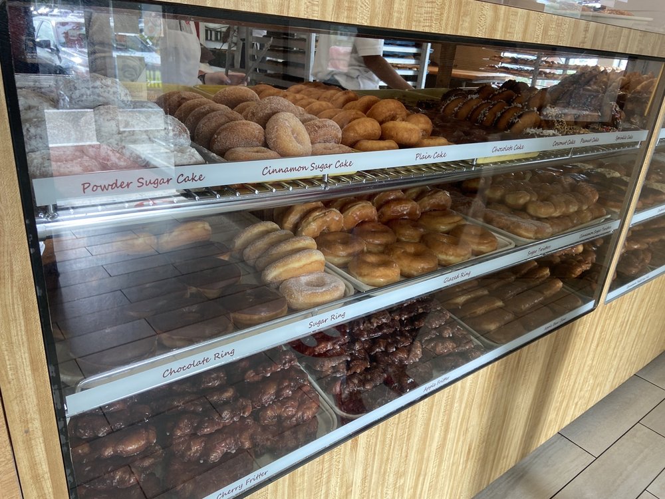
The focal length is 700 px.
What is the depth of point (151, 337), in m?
0.90
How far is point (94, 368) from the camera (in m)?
0.82
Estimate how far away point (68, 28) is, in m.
0.70
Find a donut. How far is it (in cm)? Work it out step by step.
Position in the image: (312, 290)
Edge pixels: (281, 294), (344, 286)
Apparent size = sqrt((344 - 281)**2 + (294 - 286)**2) = 64 px
Real size ~ 9.3 cm
Depth = focal length * real size / apparent size = 700 * 9.3 / 64 = 101.7 cm
